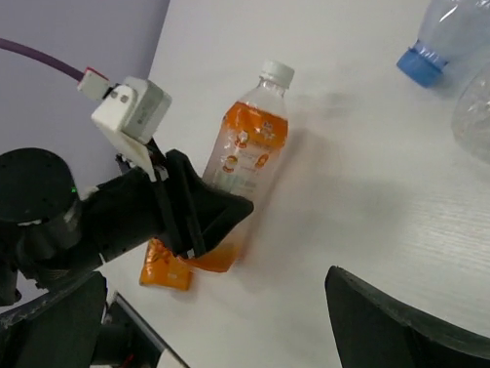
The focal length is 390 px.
Input: If the blue cap at (414, 64) were removed, would the number of items to the right of the gripper, from the camera's view, go down?
A) no
B) yes
Output: B) yes
Input: If the blue cap at (414, 64) were pushed straight away from the orange bottle at (243, 162), which way would it move from the camera's view, left or right?
A) right
B) left
Output: A) right
Input: Looking from the bottom of the picture upward, is the orange bottle at (243, 162) seen earlier than the white cap at (276, 71)?
A) no
B) yes
Output: B) yes
